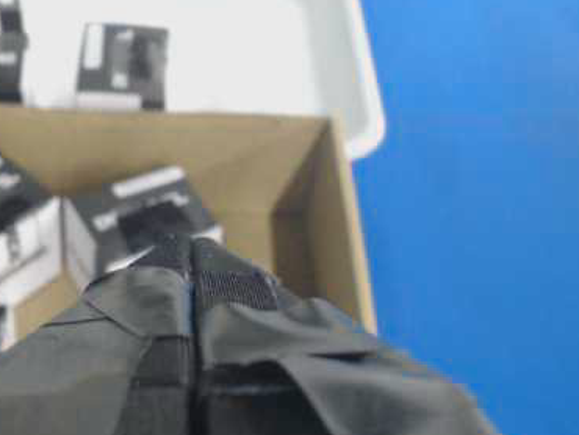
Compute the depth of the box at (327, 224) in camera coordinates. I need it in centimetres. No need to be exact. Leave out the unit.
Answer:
45
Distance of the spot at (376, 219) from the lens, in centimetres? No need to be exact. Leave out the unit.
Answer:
51
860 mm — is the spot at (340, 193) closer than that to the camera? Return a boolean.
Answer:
true
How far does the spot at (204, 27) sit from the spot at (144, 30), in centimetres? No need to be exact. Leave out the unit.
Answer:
10
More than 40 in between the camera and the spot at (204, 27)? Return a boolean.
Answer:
false
